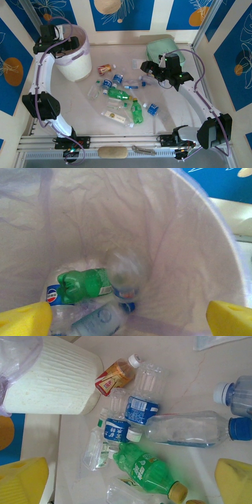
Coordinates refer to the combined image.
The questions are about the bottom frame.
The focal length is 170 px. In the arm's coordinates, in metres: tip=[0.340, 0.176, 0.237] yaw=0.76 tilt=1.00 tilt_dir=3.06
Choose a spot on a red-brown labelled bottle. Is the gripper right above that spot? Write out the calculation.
Red-brown labelled bottle: pixel (115, 375)
Going straight down, the gripper lands at: (241, 451)
Error right in the picture ≈ -0.228 m
Error up in the picture ≈ 0.167 m
Picture right, in the arm's axes = (cos(yaw), sin(yaw)) = (cos(0.76), sin(0.76)) = (0.725, 0.689)
Picture up, in the arm's axes = (-sin(yaw), cos(yaw)) = (-0.689, 0.725)
Move = error right × picture right + error up × picture up = -0.228 × (0.725, 0.689) + 0.167 × (-0.689, 0.725) = (-0.280, -0.036) m
New position = tip + move = (0.340, 0.176) + (-0.280, -0.036) = (0.060, 0.140) m
Length of the move = √((-0.280)² + (-0.036)²) = 0.282 m
Lined up (within 0.02 m)? 0.282 ≥ 0.02, so no
